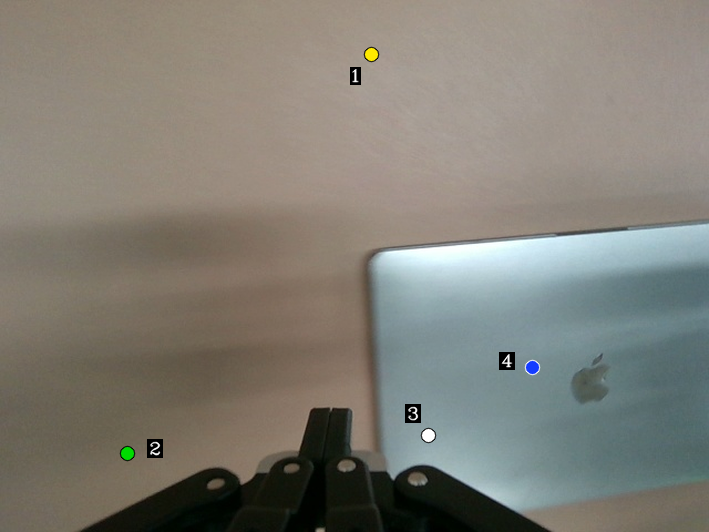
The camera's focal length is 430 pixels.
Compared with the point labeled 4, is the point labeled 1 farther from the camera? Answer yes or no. No.
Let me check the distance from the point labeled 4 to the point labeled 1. 0.229 metres.
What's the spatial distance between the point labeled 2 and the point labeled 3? 0.200 metres.
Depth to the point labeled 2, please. 0.277 metres.
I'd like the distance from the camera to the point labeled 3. 0.299 metres.
